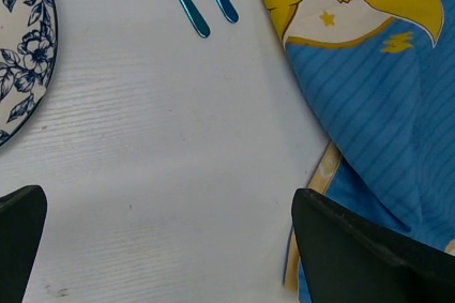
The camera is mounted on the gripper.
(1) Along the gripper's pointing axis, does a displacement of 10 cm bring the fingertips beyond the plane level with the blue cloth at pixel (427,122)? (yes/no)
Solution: No.
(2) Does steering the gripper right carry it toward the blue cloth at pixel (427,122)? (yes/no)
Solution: Yes.
